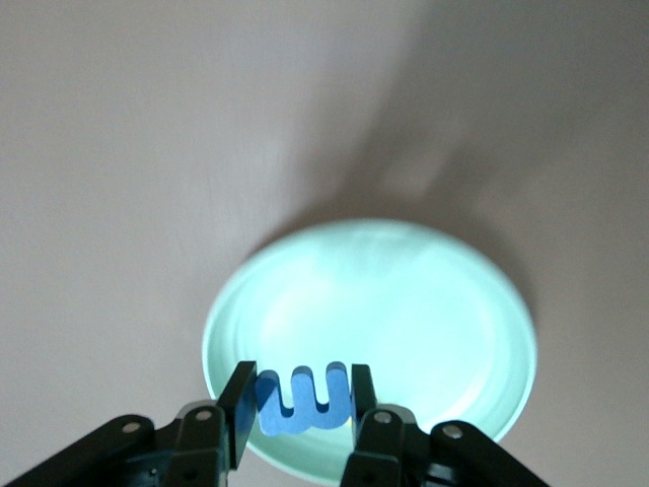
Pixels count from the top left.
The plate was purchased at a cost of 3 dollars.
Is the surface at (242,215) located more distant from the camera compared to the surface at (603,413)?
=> No.
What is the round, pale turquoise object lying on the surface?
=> A plate.
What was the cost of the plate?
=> The plate cost 3 dollars.
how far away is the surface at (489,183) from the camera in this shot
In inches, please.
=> ~8.3in.
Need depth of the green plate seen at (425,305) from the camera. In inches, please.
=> ~9.4in.
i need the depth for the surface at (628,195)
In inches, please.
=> ~8.2in.
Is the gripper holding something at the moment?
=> Yes, it is.
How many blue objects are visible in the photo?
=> One.
